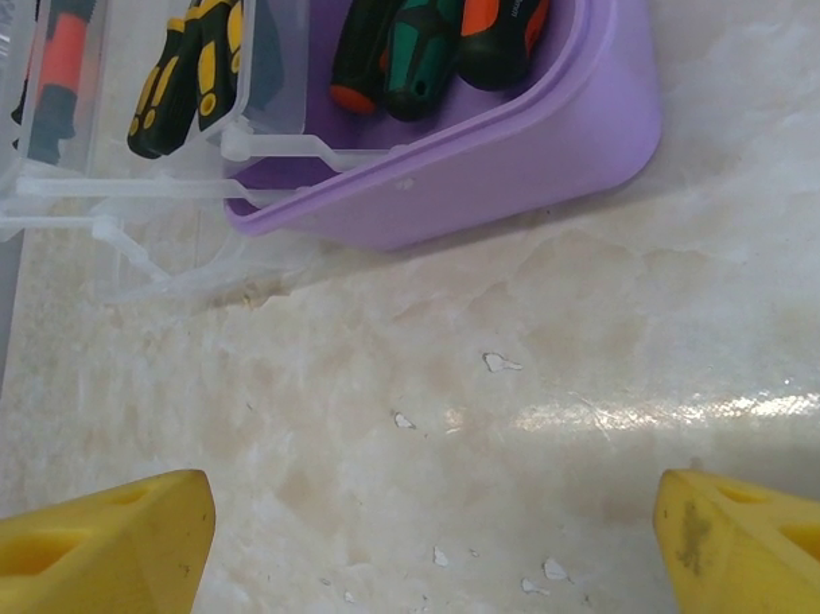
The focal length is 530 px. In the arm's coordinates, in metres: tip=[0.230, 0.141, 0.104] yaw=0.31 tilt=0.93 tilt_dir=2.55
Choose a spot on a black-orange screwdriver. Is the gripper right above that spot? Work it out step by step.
Black-orange screwdriver: at (506, 4)
Going straight down, the gripper lands at: (626, 461)
Gap right in the picture ≈ -0.016 m
Gap up in the picture ≈ 0.154 m
Picture right, in the arm's axes = (cos(yaw), sin(yaw)) = (cos(0.31), sin(0.31)) = (0.952, 0.305)
Picture up, in the arm's axes = (-sin(yaw), cos(yaw)) = (-0.305, 0.952)
Move = gap right × picture right + gap up × picture up = -0.016 × (0.952, 0.305) + 0.154 × (-0.305, 0.952) = (-0.062, 0.142) m
Target = tip + move = (0.230, 0.141) + (-0.062, 0.142) = (0.168, 0.283) m
Distance to move = √((-0.062)² + 0.142²) = 0.155 m
Lined up (within 0.02 m)? 0.155 ≥ 0.02, so no
